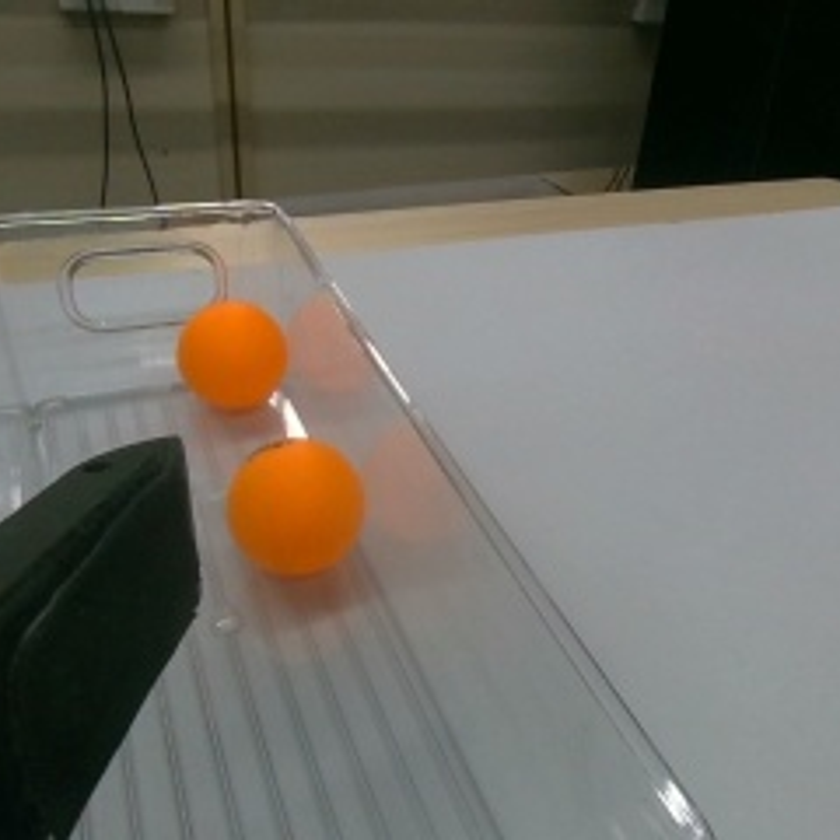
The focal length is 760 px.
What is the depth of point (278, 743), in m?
0.192
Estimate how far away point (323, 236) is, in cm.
48.1
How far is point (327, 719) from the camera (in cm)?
19.9
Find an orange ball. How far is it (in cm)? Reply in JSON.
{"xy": [232, 344], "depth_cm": 26.7}
